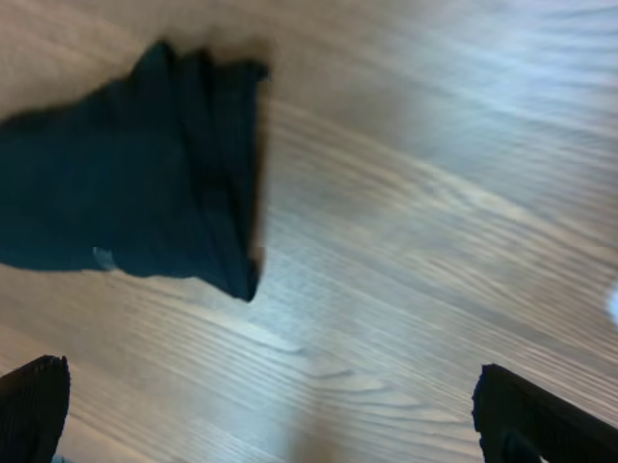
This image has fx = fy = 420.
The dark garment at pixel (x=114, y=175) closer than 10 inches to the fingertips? Yes
